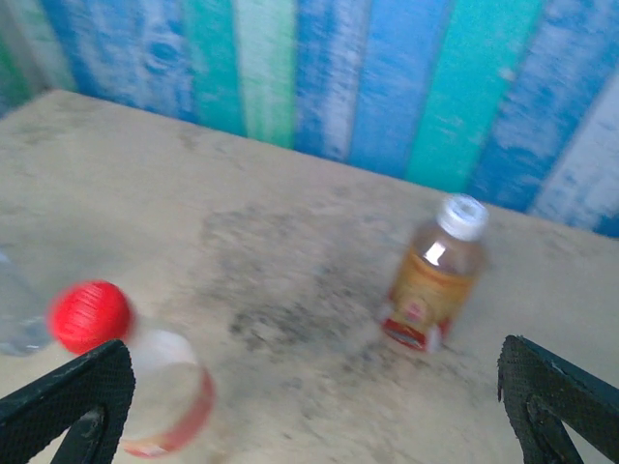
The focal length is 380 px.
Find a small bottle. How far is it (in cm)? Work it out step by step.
Pixel: (441, 266)
Endpoints: (407, 255), (471, 288)
Span in pixels = √((471 − 407)² + (288 − 255)²) = 72 px
Actual span ≈ 5.9 cm
Depth = focal length × actual span / span in pixels = 380 × 5.9 / 72 = 31.1 cm
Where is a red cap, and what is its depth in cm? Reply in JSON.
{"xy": [91, 314], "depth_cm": 15.1}
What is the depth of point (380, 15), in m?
0.461
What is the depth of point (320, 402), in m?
0.365
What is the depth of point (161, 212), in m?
0.528
